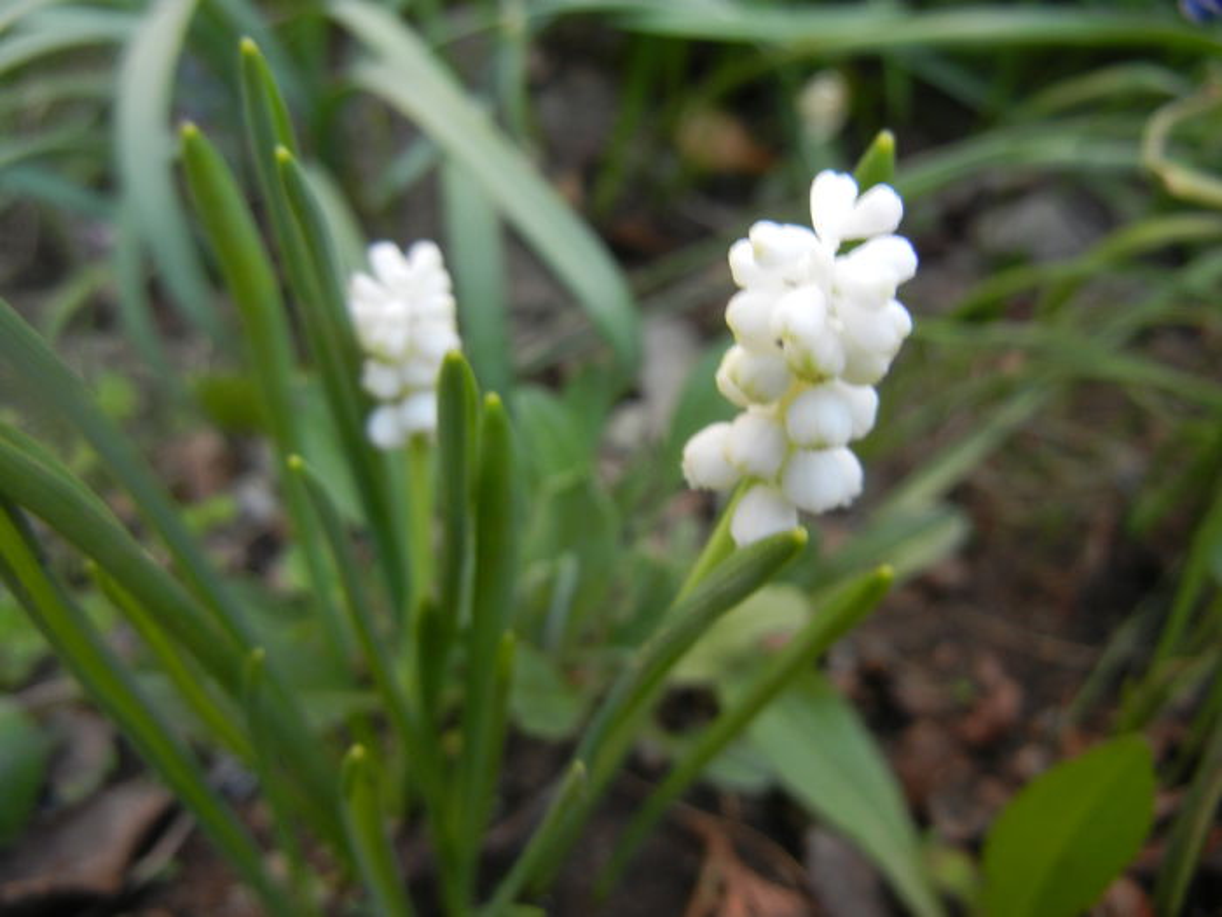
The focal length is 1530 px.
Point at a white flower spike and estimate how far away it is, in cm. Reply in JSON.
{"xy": [805, 357], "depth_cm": 9.9}
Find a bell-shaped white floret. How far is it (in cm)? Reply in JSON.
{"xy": [807, 334], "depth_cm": 9.8}
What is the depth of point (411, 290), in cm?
13.1
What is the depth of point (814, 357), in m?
0.10
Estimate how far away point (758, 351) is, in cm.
10.2
